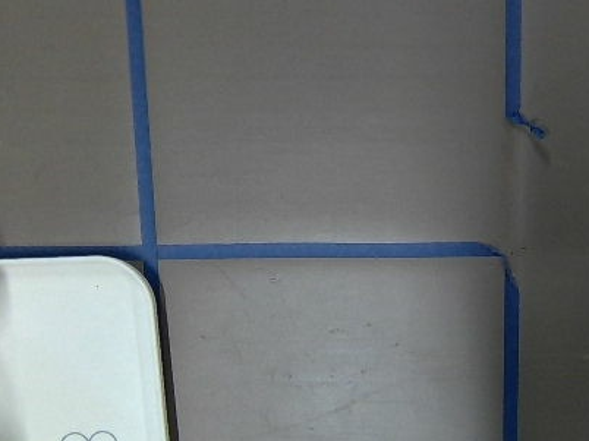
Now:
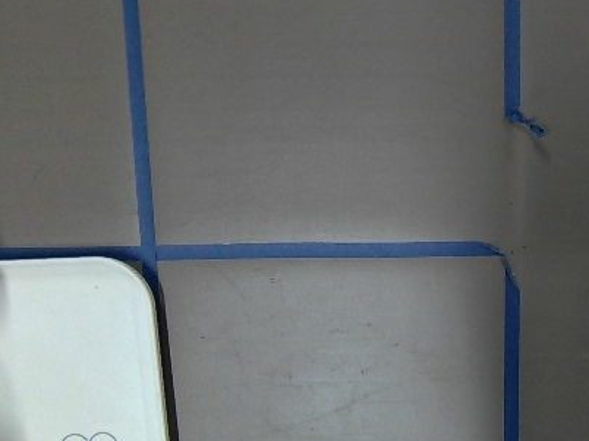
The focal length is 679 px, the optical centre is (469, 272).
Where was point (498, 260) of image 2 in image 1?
[498, 260]
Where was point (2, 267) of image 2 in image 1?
[4, 265]
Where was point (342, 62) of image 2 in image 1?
[343, 63]
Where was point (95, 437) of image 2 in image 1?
[95, 436]
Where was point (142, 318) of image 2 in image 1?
[143, 317]
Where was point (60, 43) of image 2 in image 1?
[63, 43]
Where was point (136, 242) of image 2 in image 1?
[138, 241]
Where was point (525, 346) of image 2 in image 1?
[524, 347]
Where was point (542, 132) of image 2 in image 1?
[543, 134]
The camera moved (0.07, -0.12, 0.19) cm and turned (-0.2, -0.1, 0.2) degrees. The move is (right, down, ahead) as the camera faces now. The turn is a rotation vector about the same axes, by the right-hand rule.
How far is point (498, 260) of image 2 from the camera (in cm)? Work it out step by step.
Match in image 1: (498, 260)
Lens distortion: small
Without the rotation = (498, 260) rotated by (0.2, 0.1, -0.2) degrees = (499, 258)
Parallax in y = 258 - 260 = -2 px, too small to triangulate
Depth: about 45.1 cm
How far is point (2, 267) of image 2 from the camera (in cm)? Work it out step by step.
Match in image 1: (4, 265)
Lens distortion: small
Without the rotation = (4, 265) rotated by (0.2, 0.1, -0.2) degrees = (6, 264)
Parallax in x = 6 - 2 = 4 px, too small to triangulate
Depth: about 44.7 cm
